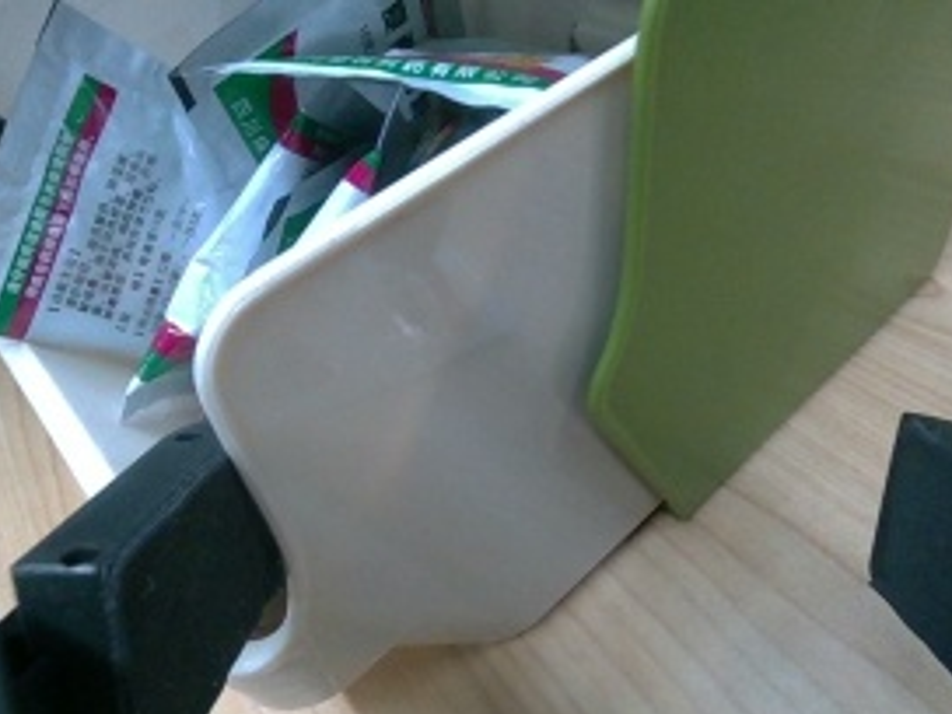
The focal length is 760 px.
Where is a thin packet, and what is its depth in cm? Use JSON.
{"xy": [99, 204], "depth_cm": 16.4}
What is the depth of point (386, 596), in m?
0.108
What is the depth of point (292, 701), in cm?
11.6
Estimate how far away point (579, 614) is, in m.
0.169
